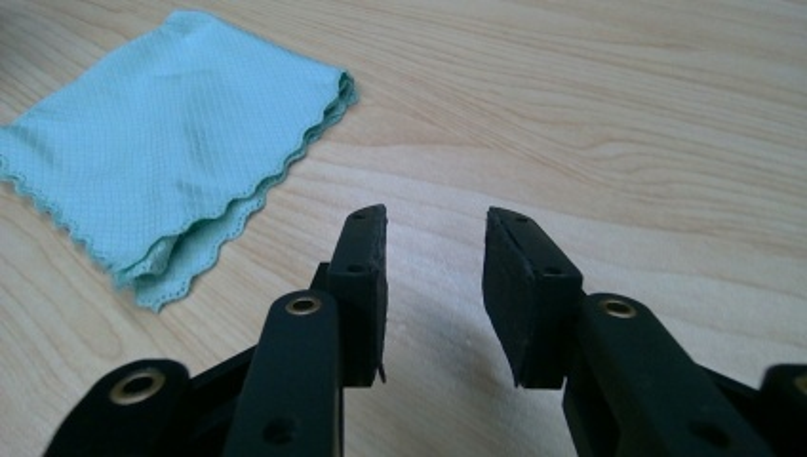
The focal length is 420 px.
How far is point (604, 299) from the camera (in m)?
0.07
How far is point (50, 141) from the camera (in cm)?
18.7
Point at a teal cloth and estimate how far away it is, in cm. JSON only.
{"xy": [149, 155], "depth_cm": 17.8}
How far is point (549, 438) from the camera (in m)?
0.11
